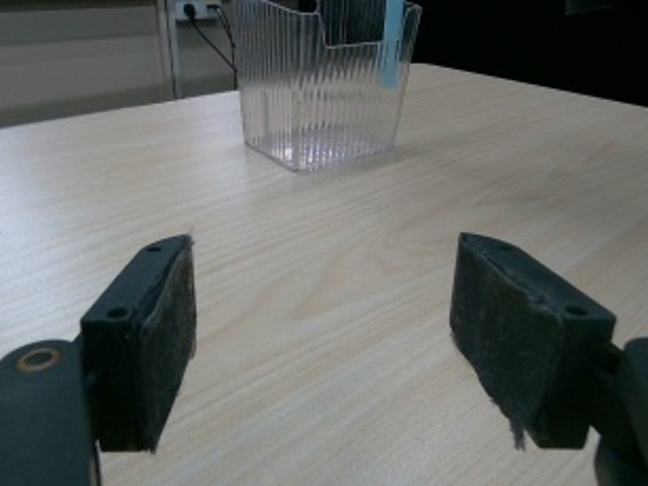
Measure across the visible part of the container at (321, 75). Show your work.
Physical span ≈ 12.3 cm
Edge pixels: (239, 79), (406, 75)
Span in pixels = √((406 - 239)² + (79 - 75)²) = 167 px
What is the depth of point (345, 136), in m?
0.332
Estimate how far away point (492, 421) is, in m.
0.154
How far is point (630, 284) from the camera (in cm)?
22.4
